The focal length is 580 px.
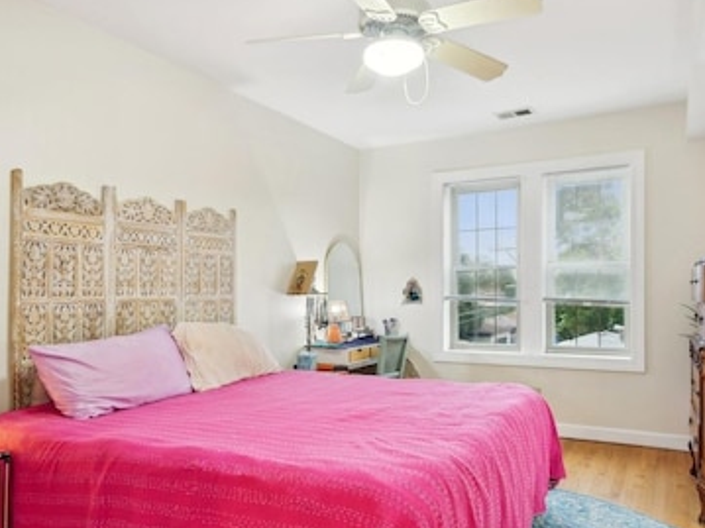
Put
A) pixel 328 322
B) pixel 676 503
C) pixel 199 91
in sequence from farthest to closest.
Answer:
pixel 328 322, pixel 199 91, pixel 676 503

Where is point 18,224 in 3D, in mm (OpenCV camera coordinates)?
(-1578, -179, 2743)

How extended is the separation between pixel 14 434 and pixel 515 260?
4.03 meters

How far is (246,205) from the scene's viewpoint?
4.27m

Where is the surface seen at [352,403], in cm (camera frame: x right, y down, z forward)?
(0, 68, 277)

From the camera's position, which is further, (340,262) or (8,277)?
(340,262)

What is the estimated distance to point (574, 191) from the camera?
4.94 m

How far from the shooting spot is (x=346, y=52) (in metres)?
3.50

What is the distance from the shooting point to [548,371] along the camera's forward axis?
4874mm

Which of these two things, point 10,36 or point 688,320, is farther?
point 688,320

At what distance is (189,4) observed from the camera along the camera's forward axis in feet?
9.75

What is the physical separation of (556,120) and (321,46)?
7.78ft

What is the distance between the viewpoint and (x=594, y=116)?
4.77m

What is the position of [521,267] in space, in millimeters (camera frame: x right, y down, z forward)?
(1446, 48, 5012)

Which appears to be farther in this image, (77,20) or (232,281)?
(232,281)

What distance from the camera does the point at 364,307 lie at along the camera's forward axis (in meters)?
5.71

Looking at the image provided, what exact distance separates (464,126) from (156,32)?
8.86 feet

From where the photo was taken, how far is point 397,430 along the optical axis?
2.19m

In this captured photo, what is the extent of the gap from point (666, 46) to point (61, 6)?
3269 millimetres

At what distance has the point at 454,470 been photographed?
1.80 m

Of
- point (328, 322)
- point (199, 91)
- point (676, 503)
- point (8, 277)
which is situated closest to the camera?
point (8, 277)

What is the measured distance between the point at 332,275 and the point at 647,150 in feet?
8.89

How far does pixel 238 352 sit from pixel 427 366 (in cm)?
237
